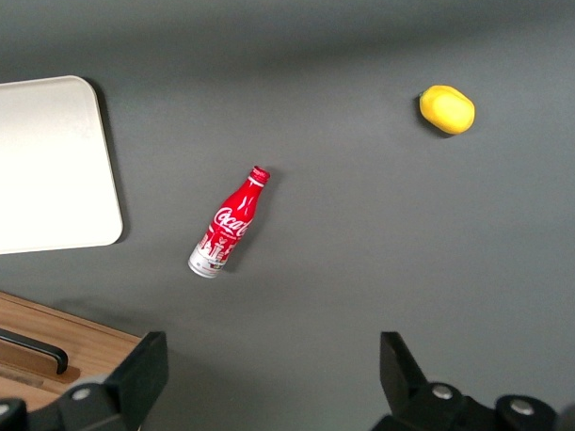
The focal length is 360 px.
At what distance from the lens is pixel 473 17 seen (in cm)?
50.7

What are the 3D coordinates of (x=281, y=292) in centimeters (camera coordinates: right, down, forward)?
(-0.9, 13.1, 61.9)

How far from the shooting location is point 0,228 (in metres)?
0.617

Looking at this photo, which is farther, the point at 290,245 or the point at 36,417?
the point at 290,245

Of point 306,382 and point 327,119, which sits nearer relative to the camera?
point 327,119

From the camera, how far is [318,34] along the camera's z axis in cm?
52.3

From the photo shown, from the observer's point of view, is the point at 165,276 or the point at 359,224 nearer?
the point at 359,224

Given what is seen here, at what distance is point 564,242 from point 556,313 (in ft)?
0.417

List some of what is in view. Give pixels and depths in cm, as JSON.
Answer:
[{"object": "black handle", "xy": [28, 342], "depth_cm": 52.6}]

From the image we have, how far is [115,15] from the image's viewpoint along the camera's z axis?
1.744 ft

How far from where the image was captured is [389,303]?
0.613 metres

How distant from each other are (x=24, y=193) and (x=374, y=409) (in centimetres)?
71.7

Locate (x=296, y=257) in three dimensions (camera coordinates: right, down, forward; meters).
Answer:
(0.016, 0.069, 0.603)

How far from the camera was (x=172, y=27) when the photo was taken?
0.531 meters

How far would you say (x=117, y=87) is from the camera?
55.5 cm

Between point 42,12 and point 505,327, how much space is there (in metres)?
0.889

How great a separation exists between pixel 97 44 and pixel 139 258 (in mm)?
341

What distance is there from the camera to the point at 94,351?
0.588 m
